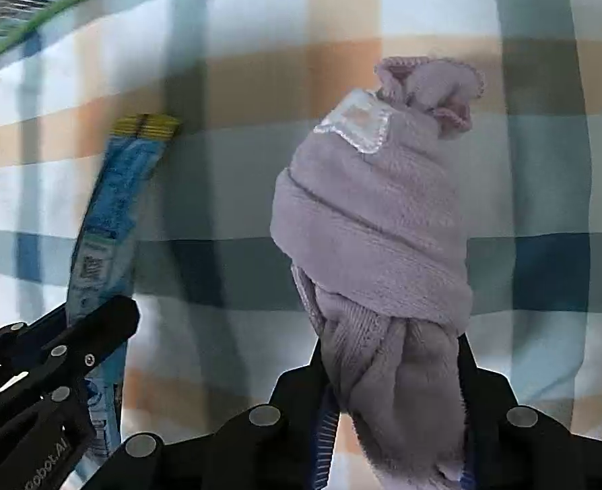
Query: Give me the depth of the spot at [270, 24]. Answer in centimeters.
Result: 13.2 cm
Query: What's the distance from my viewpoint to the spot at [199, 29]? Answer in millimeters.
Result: 143 mm
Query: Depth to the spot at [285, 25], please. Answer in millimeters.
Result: 130 mm
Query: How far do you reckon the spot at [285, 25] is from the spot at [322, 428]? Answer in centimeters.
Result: 12.4 cm
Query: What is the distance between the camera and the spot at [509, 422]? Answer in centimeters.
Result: 6.6 cm
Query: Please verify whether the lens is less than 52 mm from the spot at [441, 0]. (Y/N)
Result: N
